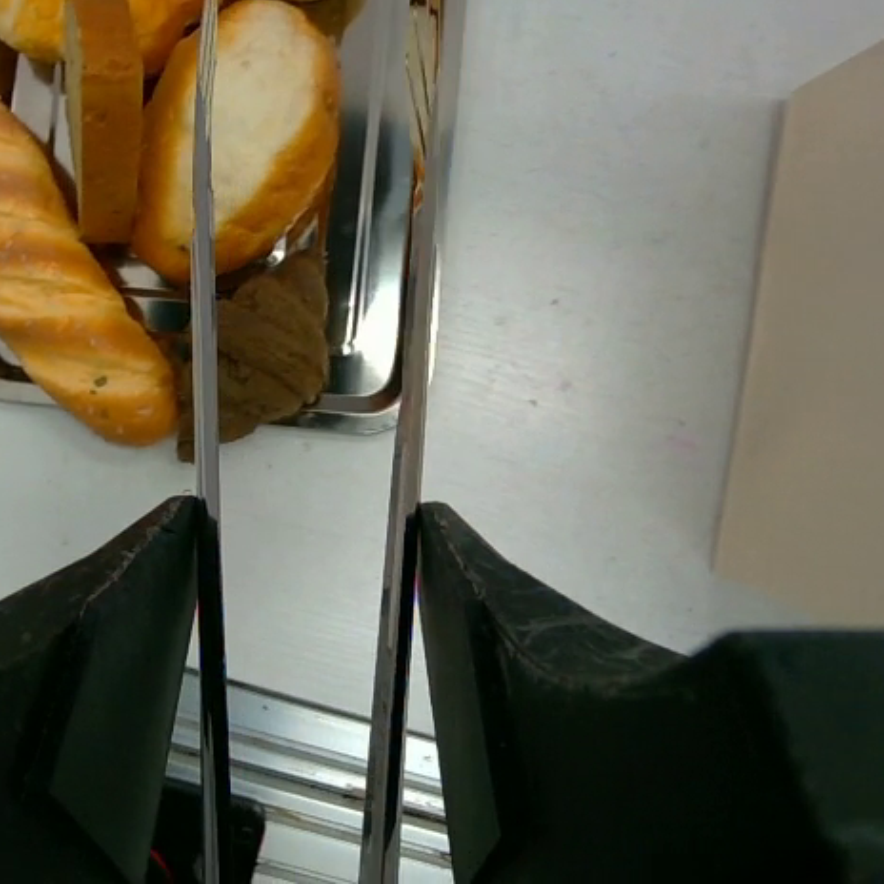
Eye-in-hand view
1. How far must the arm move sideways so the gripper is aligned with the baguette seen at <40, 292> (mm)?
Probably 138 mm to the left.
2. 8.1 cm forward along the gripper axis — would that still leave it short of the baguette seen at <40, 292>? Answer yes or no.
Yes.
